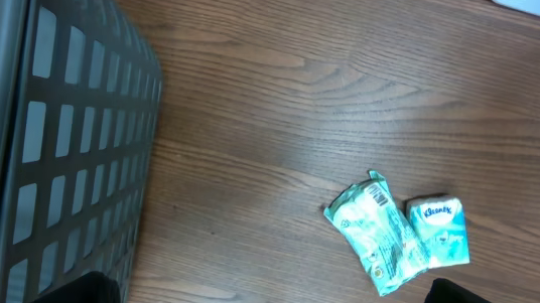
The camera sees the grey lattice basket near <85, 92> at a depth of 17.1 cm.
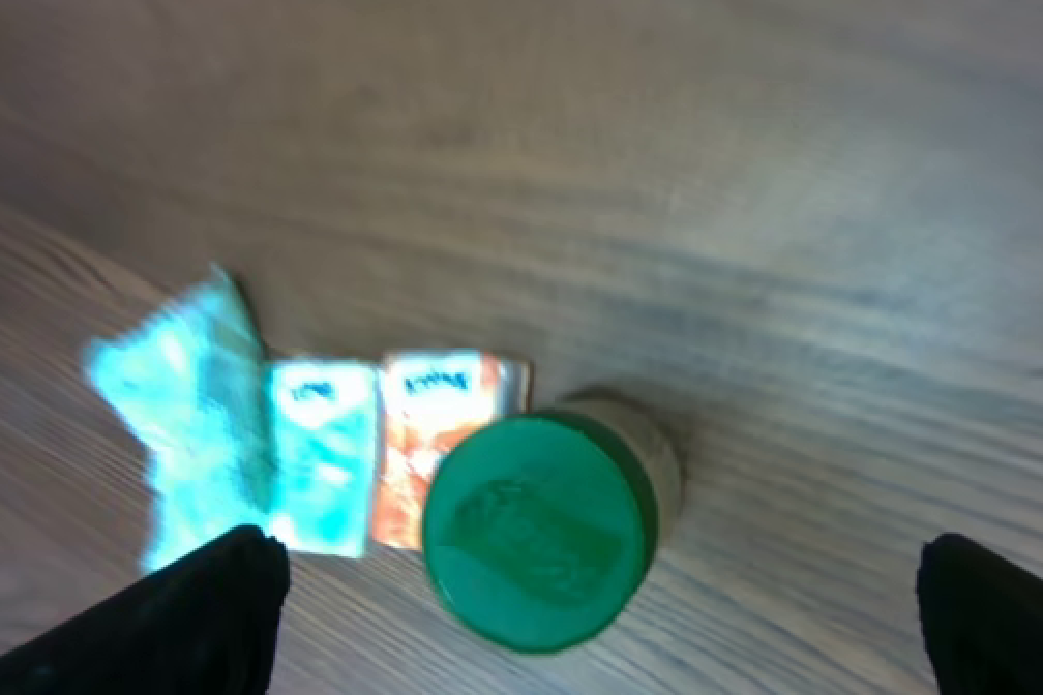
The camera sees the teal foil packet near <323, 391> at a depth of 26.4 cm.
